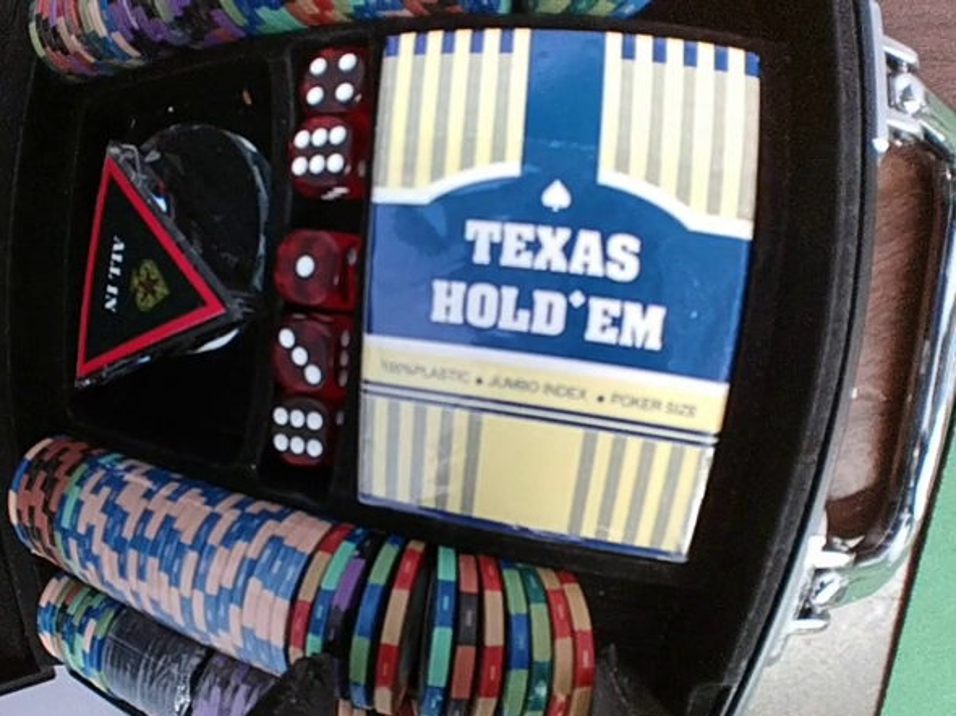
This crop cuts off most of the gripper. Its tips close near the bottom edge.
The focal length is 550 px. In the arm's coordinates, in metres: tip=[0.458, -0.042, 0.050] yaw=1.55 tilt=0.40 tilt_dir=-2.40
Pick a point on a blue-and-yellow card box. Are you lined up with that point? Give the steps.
Blue-and-yellow card box: pixel (564, 177)
Where the gripper would land: (457, 681)
Error right in the image ≈ 0.016 m
Error up in the image ≈ 0.088 m
Image right, in the arm's axes = (cos(yaw), sin(yaw)) = (cos(1.55), sin(1.55)) = (0.021, 1.000)
Image up, in the arm's axes = (-sin(yaw), cos(yaw)) = (-1.000, 0.021)
Move = error right × image right + error up × image up = 0.016 × (0.021, 1.000) + 0.088 × (-1.000, 0.021) = (-0.088, 0.018) m
New position = tip + move = (0.458, -0.042) + (-0.088, 0.018) = (0.370, -0.024) m
Length of the move = √((-0.088)² + 0.018²) = 0.090 m
Lined up (within 0.02 m)? 0.090 ≥ 0.02, so no
